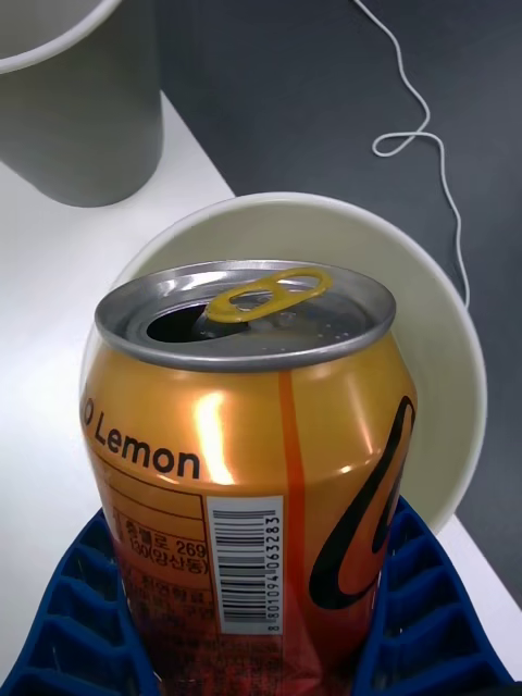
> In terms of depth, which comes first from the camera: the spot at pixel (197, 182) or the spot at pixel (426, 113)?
spot at pixel (197, 182)
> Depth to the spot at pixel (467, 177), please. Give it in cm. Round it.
106
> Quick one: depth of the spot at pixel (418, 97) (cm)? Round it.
107
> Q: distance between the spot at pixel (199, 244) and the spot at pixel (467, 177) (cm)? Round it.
107
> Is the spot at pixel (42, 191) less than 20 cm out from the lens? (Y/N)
N
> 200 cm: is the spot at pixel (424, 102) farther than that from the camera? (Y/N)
N
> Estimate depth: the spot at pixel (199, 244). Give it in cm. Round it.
23
